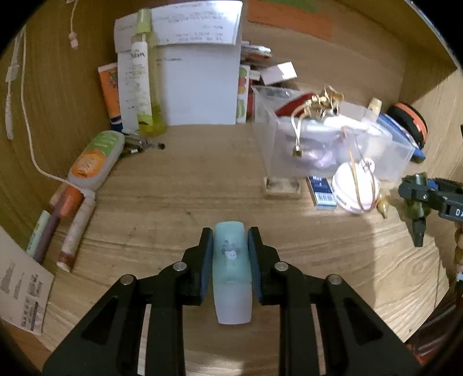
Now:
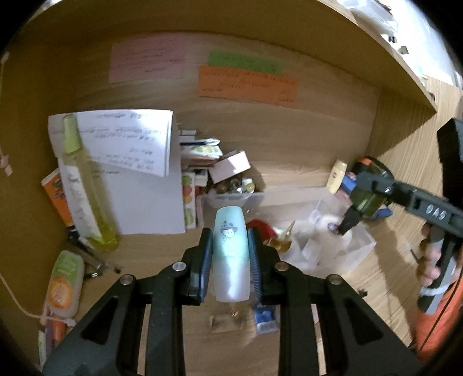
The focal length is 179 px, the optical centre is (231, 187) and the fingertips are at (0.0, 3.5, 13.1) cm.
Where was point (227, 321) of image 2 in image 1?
[283, 183]
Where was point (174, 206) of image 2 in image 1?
[228, 94]
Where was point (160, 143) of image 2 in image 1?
[231, 20]
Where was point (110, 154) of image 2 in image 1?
[180, 34]
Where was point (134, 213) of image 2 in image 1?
[187, 103]
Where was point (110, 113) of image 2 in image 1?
[185, 4]
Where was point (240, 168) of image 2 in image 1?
[288, 75]
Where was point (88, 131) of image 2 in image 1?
[162, 19]
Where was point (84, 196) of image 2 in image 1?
[145, 70]
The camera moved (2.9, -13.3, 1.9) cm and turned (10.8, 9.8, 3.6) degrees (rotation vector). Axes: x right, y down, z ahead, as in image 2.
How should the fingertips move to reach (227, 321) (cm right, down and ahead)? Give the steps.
Match in image 1: (283, 183)
Lens distortion: too large to triangulate
Estimated depth ≈ 17.0 cm
Right of the camera ≈ -0.5 cm
Down from the camera ≈ 16.2 cm
Offset = (right, down, depth) - fingertips = (-0.5, 16.2, 17.0) - (0.0, 3.5, 13.1) = (-0.5, 12.7, 3.9) cm
Is that point where the fingertips would close? no
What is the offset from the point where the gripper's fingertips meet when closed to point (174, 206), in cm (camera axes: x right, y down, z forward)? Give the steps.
Match in image 1: (228, 94)
Lens distortion: too large to triangulate
Estimated depth ≈ 26.9 cm
Right of the camera ≈ -9.1 cm
Down from the camera ≈ 3.0 cm
Offset = (right, down, depth) - fingertips = (-9.1, 3.0, 26.9) - (0.0, 3.5, 13.1) = (-9.1, -0.5, 13.8) cm
Is that point where the fingertips would close? no
